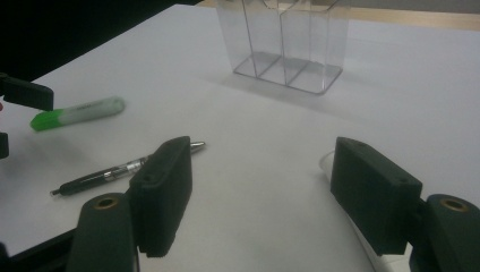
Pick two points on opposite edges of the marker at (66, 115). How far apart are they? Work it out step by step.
Physical size ≈ 12.2 cm
Edge pixels: (30, 124), (123, 103)
Size in pixels = √((123 − 30)² + (124 − 103)²) = 95 px
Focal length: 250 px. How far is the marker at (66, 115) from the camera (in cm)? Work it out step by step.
Distance from the camera = focal length × physical size / size in pixels = 250 × 12.2 / 95 = 32.1 cm
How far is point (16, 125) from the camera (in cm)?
33.8
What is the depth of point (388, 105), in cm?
23.4
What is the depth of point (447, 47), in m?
0.279
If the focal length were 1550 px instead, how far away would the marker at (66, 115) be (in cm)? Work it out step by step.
Distance from the camera = focal length × physical size / size in pixels = 1550 × 12.2 / 95 = 199.1 cm
